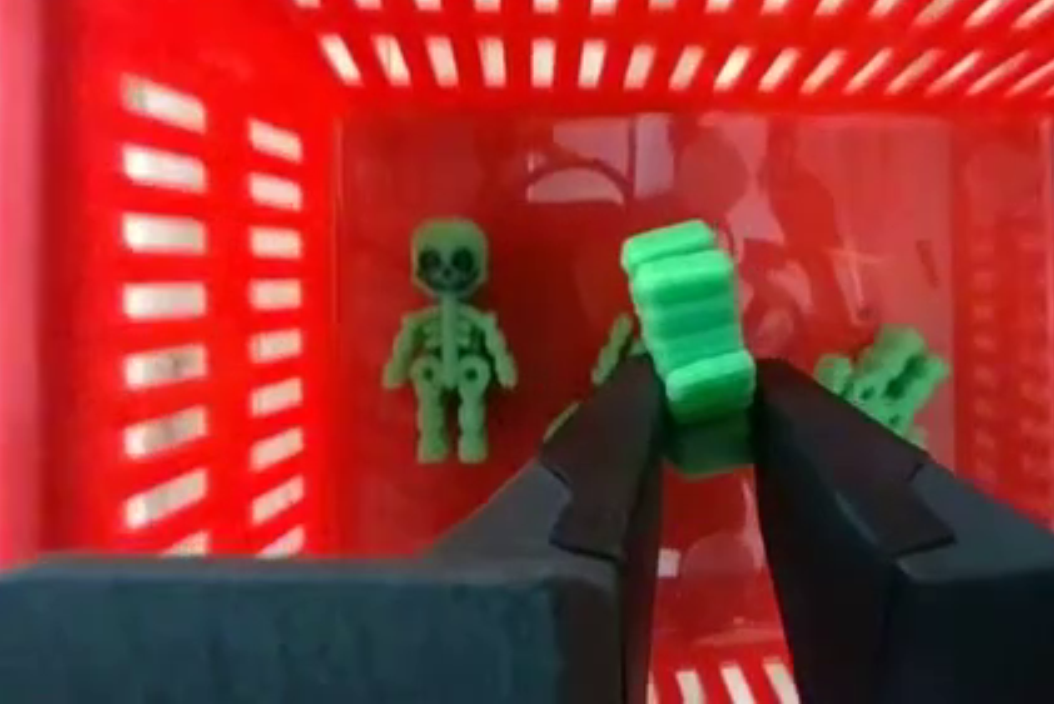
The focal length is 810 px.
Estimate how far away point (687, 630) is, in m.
0.134
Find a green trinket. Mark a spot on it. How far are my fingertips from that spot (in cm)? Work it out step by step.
Where the fingertips would meet: pixel (713, 401), depth: about 11.0 cm
Green trinket: pixel (684, 324), depth: about 9.0 cm
Forward = object depth - fingertip depth = 9.0 - 11.0 = -2.0 cm
Right of the fingertips: about -0.5 cm
Down from the fingertips: about -1.2 cm
Total distance = sqrt(forward^2 + right^2 + down^2) = sqrt((-2.0)^2 + (-0.5)^2 + (-1.2)^2) = 2.4 cm
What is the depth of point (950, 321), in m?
0.140
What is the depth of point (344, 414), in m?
0.127
